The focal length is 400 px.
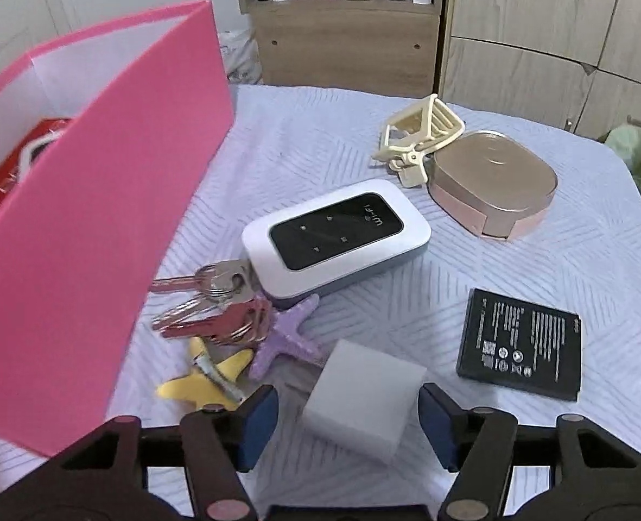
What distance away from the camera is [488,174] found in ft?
0.729

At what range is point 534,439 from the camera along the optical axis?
3.02 inches

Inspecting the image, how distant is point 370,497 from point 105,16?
177.9 cm

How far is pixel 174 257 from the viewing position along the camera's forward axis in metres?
0.237

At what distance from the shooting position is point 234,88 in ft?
1.201

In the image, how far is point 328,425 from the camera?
148mm

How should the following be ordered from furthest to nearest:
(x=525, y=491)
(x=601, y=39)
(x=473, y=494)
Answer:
(x=601, y=39) > (x=525, y=491) > (x=473, y=494)

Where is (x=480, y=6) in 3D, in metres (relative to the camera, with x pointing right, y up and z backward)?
(0.347, 0.589, -0.739)

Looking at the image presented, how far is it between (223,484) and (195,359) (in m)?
0.136

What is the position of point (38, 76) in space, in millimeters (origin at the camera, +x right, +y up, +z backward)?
(-273, 185, -293)

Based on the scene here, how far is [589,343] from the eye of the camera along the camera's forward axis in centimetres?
17.4

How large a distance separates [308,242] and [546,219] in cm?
15.1

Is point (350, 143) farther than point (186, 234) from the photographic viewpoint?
Yes

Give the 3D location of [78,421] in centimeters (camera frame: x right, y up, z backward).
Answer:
(-11.5, -7.1, -15.5)

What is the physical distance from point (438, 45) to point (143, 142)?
35.85 inches

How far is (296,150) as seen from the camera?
29.4cm

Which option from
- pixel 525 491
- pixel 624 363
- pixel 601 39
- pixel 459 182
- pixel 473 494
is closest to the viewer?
pixel 473 494

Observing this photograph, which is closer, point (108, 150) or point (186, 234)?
point (108, 150)

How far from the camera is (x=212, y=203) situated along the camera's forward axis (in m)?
0.264

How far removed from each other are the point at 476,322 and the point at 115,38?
1.112ft

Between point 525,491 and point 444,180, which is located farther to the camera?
point 444,180

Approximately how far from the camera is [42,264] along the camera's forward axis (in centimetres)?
13.2

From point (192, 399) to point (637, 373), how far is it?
22.8 centimetres
